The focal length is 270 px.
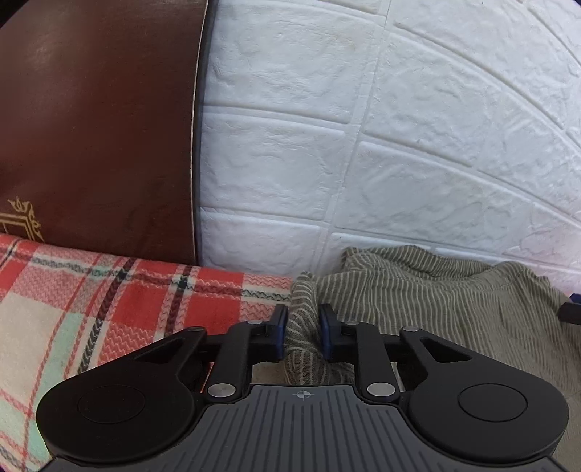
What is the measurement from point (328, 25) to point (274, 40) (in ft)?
0.10

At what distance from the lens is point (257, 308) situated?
164 mm

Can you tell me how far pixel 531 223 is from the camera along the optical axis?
0.20 metres

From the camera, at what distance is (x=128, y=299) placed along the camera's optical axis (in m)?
0.15

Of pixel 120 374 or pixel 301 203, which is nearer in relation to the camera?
pixel 120 374

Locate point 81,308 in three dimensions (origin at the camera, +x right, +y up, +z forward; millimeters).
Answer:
(-144, -40, 133)

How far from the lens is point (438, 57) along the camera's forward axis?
115 millimetres

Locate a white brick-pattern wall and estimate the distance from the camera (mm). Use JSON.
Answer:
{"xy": [363, 145], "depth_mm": 154}

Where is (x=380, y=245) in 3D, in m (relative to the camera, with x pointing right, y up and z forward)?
(0.061, 0.002, 0.205)

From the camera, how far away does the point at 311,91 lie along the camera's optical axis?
5.19 inches

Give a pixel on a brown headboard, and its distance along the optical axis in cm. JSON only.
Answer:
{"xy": [94, 126], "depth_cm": 11.2}

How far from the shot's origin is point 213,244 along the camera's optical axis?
0.20 m

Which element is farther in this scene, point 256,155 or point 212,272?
point 212,272

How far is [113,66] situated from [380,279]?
0.656ft

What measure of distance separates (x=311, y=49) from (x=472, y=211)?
167 millimetres

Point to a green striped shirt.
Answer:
(435, 297)

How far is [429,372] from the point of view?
2.48 inches

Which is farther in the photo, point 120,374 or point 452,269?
point 452,269

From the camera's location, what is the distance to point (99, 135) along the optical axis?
116mm

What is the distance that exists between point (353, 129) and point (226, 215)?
0.10 m
